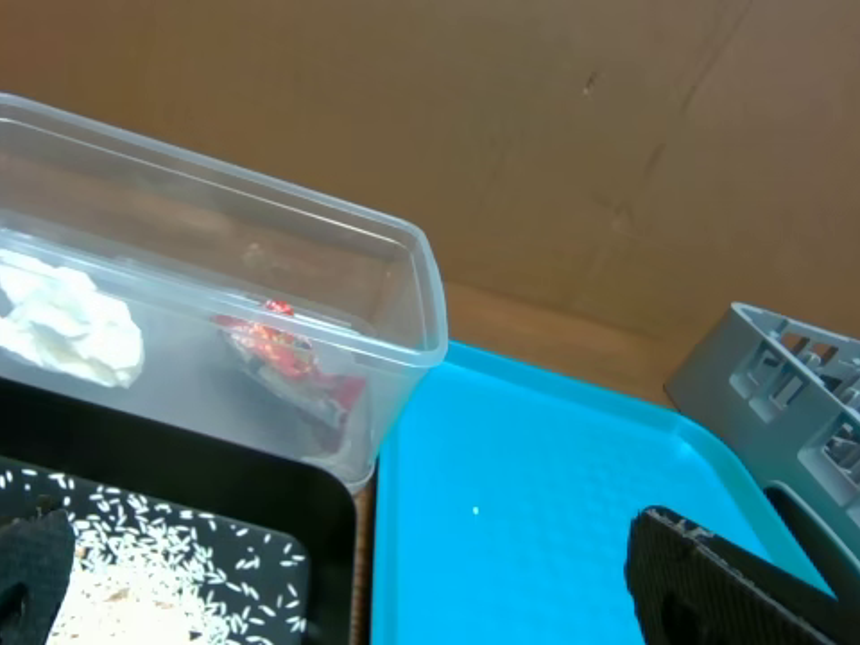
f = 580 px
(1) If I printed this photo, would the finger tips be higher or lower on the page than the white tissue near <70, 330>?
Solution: lower
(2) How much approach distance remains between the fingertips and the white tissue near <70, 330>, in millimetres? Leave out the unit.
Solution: 175
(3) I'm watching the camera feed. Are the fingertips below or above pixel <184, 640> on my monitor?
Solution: above
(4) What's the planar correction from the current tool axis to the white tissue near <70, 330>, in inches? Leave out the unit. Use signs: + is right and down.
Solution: -5.3, 2.0
